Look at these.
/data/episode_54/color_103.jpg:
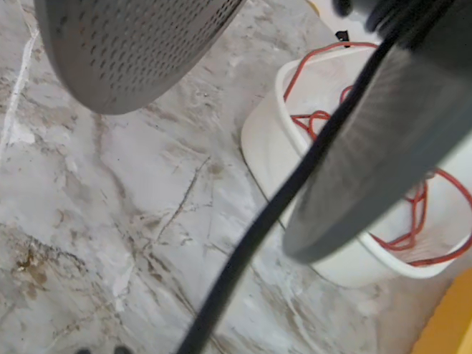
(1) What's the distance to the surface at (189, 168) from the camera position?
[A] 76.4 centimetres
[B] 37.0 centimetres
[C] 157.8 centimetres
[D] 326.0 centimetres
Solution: [B] 37.0 centimetres
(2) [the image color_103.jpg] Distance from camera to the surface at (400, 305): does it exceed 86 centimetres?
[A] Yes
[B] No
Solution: [B] No
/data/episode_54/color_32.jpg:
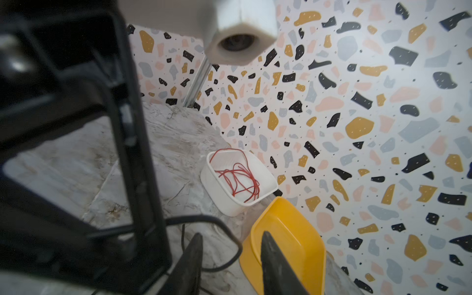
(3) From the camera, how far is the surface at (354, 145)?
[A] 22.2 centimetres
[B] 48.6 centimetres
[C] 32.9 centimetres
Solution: [B] 48.6 centimetres
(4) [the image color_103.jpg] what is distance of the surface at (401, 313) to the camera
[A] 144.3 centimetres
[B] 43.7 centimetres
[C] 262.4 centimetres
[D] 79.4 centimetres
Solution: [B] 43.7 centimetres
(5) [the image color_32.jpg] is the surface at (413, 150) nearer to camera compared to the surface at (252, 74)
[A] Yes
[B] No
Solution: [A] Yes
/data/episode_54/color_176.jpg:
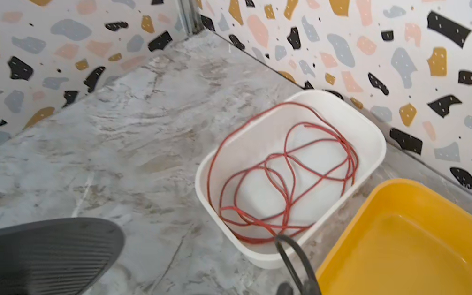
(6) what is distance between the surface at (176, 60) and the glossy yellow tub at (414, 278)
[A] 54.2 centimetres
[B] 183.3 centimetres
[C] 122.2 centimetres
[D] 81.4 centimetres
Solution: [A] 54.2 centimetres
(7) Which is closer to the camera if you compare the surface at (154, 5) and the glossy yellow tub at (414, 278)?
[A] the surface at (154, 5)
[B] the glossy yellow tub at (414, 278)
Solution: [B] the glossy yellow tub at (414, 278)
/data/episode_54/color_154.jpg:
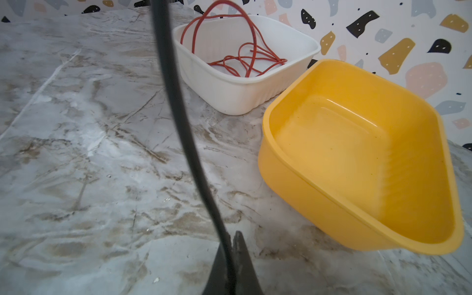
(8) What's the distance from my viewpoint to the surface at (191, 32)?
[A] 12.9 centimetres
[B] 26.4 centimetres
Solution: [B] 26.4 centimetres
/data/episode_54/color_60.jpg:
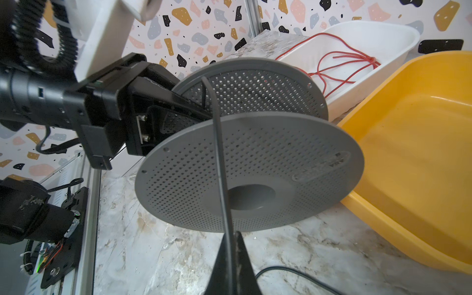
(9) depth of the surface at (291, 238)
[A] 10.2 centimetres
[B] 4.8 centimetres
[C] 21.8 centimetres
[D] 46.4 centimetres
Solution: [C] 21.8 centimetres
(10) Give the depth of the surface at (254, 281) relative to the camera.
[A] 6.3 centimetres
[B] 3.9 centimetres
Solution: [A] 6.3 centimetres
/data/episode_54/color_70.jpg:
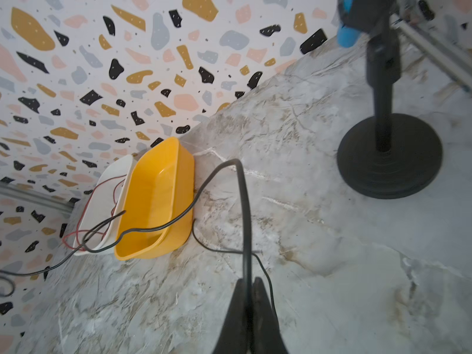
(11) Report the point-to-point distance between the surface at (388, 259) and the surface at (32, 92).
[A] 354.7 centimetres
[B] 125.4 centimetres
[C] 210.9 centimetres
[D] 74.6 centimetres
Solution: [D] 74.6 centimetres
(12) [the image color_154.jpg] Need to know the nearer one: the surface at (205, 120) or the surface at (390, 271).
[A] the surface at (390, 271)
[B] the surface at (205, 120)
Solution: [A] the surface at (390, 271)
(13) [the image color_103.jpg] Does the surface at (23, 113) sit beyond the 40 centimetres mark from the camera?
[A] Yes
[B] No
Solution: [B] No
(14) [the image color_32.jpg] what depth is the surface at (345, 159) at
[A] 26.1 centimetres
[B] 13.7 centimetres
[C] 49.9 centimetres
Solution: [C] 49.9 centimetres
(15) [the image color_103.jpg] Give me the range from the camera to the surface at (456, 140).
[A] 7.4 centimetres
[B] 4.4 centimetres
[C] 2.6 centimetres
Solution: [A] 7.4 centimetres
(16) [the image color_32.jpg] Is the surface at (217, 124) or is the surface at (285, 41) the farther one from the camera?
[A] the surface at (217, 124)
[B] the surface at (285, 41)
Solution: [A] the surface at (217, 124)
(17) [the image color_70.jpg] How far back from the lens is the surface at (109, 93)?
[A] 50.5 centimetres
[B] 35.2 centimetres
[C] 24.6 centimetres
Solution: [A] 50.5 centimetres
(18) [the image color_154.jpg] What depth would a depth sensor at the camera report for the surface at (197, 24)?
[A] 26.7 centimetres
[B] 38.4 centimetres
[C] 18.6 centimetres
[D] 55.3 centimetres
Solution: [A] 26.7 centimetres
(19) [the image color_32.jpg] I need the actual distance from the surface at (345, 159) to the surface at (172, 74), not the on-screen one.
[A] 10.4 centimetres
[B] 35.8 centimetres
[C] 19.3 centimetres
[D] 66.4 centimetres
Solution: [D] 66.4 centimetres
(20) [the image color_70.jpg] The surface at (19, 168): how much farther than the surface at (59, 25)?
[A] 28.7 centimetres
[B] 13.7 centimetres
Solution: [A] 28.7 centimetres
